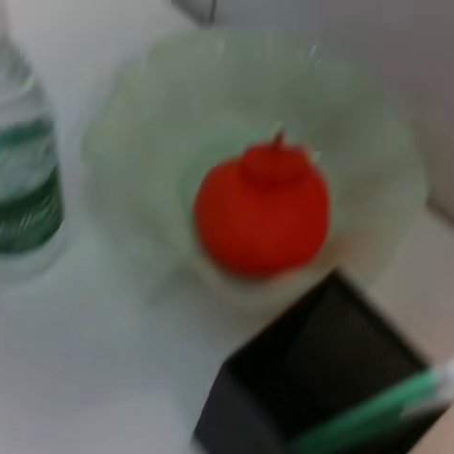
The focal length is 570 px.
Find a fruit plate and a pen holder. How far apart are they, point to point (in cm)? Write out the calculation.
Fruit plate: at (208, 94), depth ≈ 42.4 cm
Pen holder: at (330, 354), depth ≈ 29.7 cm
Gap across the image ≈ 17.6 cm
Depth gap = 42.4 - 29.7 = 12.7 cm
Total distance = √(gap across the image² + depth gap²) = √(17.6² + 12.7²) = 21.7 cm
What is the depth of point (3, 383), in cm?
32.2
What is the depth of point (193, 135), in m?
0.424
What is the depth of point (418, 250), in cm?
40.9
